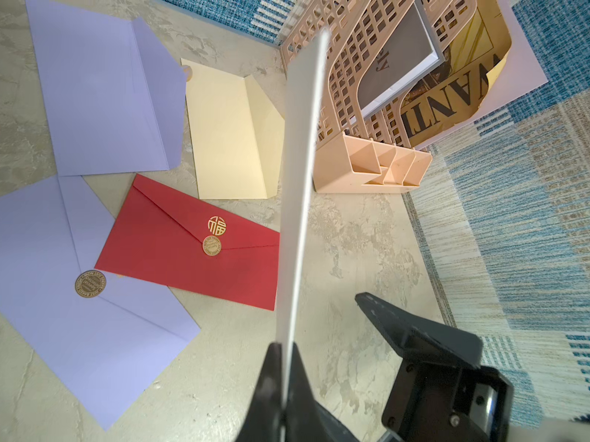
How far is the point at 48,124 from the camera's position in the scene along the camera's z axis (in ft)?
0.818

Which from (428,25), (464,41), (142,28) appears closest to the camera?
(142,28)

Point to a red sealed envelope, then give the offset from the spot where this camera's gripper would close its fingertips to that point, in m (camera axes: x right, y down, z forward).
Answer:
(191,248), offset (-0.126, -0.016, 0.209)

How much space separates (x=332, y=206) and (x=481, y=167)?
0.380m

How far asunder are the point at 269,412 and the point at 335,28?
1.623ft

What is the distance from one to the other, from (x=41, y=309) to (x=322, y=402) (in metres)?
0.346

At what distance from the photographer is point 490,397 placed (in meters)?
0.166

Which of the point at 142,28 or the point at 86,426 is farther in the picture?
the point at 142,28

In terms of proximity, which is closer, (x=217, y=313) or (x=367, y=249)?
(x=217, y=313)

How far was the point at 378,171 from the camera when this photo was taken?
1.491 ft

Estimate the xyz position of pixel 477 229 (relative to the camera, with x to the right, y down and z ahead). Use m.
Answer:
(0.430, 0.017, 0.604)

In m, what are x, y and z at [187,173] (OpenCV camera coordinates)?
(-0.147, -0.060, 0.328)

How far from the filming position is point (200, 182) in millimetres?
335

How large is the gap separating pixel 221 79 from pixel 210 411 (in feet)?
1.447

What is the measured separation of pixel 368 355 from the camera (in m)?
0.438

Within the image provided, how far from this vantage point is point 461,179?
24.32 inches

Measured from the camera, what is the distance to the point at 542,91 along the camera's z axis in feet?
1.621

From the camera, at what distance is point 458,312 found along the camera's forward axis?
660 mm
